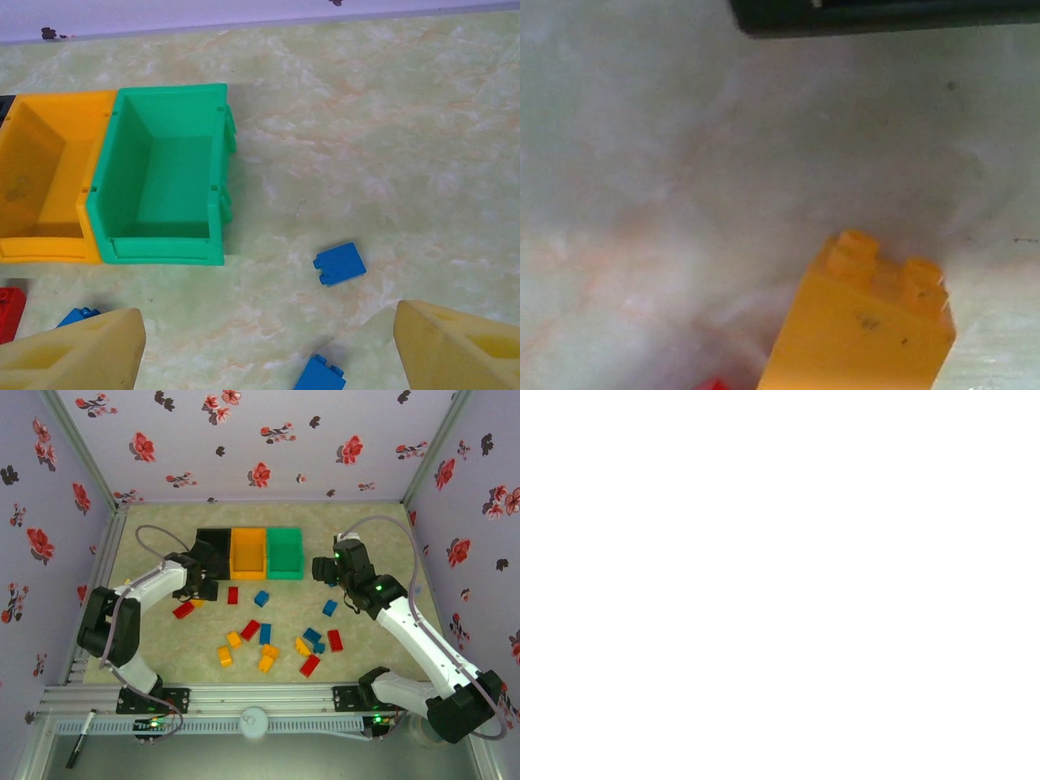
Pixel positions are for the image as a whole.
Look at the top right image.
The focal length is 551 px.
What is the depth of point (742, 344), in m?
0.14
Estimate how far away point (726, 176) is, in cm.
13.5
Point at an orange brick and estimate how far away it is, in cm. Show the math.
Location: (849, 379)
Edges: (783, 325), (930, 388)
Span in the image = sqrt((930 - 783)^2 + (388 - 325)^2) = 160 px
Physical span ≈ 3.1 cm
Distance = focal length * physical span / span in the image = 551 * 3.1 / 160 = 10.7 cm
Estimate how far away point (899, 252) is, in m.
0.13
